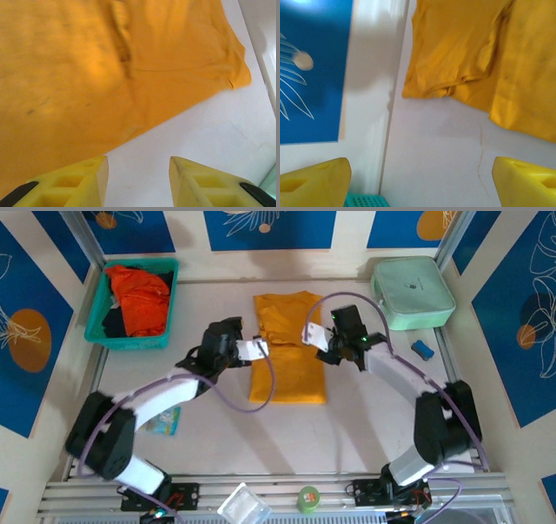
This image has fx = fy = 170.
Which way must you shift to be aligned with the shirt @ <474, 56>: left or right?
Right, I think.
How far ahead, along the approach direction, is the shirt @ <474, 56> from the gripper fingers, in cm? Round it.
Still 17 centimetres.
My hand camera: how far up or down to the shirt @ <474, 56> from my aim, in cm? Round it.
Move 3 centimetres up.
